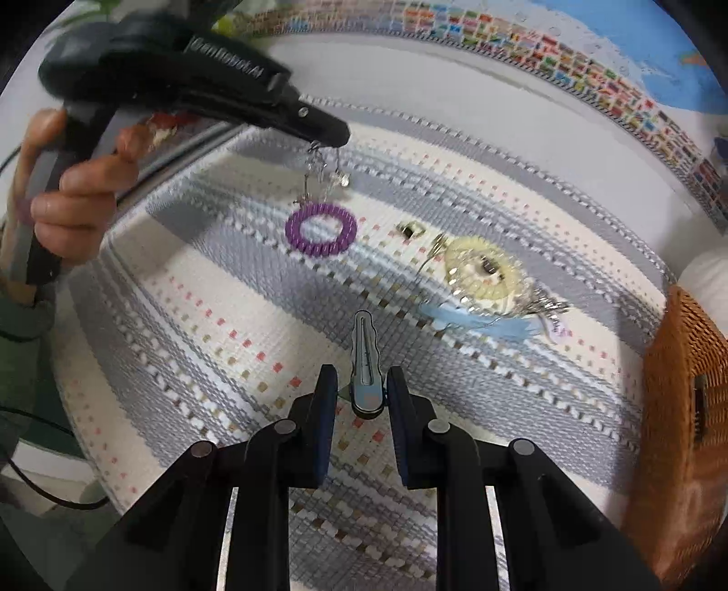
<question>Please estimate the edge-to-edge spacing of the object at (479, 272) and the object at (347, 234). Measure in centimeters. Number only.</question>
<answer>6.5</answer>
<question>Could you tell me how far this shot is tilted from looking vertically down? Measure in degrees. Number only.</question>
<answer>33</answer>
